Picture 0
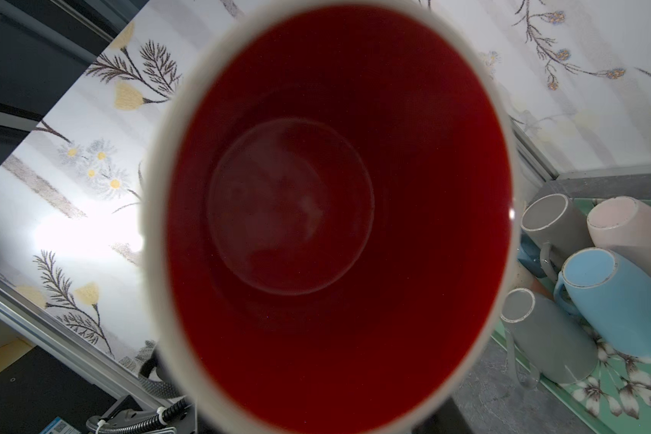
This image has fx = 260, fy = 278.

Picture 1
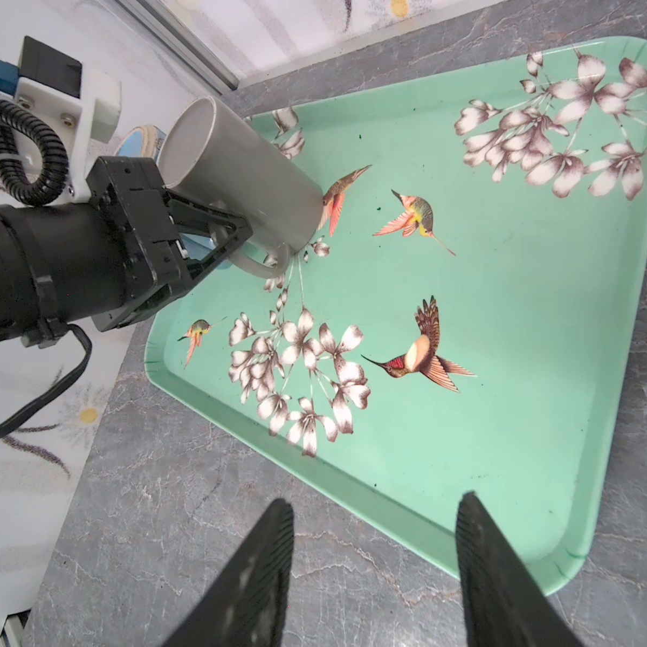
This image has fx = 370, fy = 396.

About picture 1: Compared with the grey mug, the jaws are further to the right in the image.
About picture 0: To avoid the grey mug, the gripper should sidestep left.
